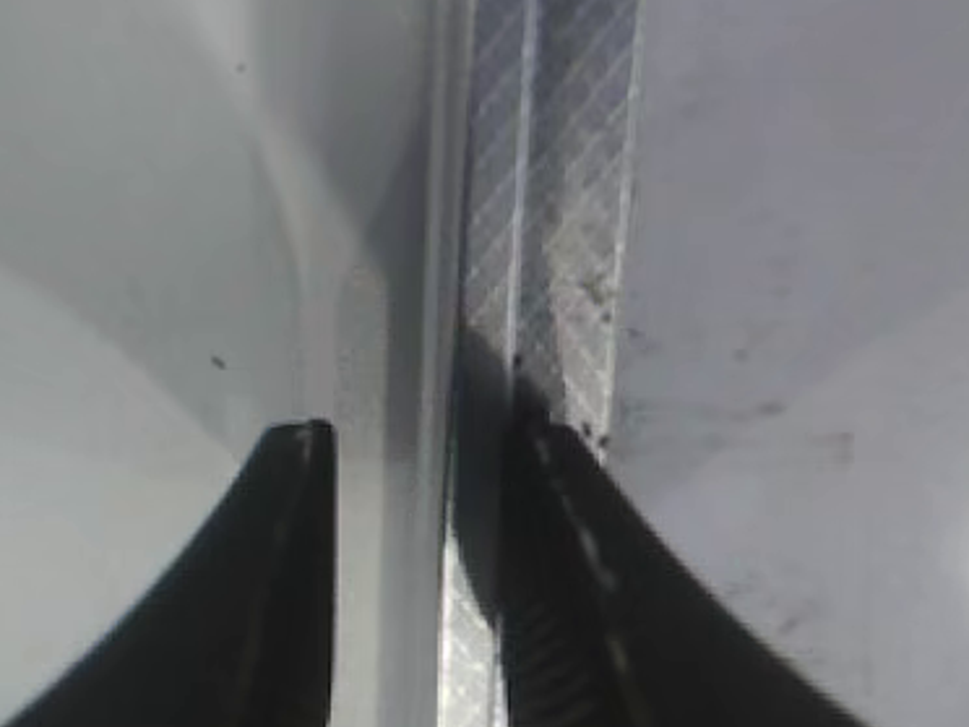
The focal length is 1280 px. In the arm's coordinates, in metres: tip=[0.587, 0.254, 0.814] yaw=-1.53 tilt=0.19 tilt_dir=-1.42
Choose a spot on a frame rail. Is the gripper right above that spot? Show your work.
Frame rail: pixel (566, 121)
Spot straight below the gripper: (411, 517)
Error right in the image ≈ 0.013 m
Error up in the image ≈ 0.042 m
Image right, in the arm's axes = (cos(yaw), sin(yaw)) = (cos(-1.53), sin(-1.53)) = (0.041, -0.999)
Image up, in the arm's axes = (-sin(yaw), cos(yaw)) = (0.999, 0.041)
Move = error right * image right + error up * image up = 0.013 * (0.041, -0.999) + 0.042 * (0.999, 0.041) = (0.042, -0.011) m
New position = tip + move = (0.587, 0.254) + (0.042, -0.011) = (0.629, 0.243) m
Distance to move = sqrt(0.042^2 + (-0.011)^2) = 0.043 m
Lined up (within 0.02 m)? 0.043 >= 0.02, so no
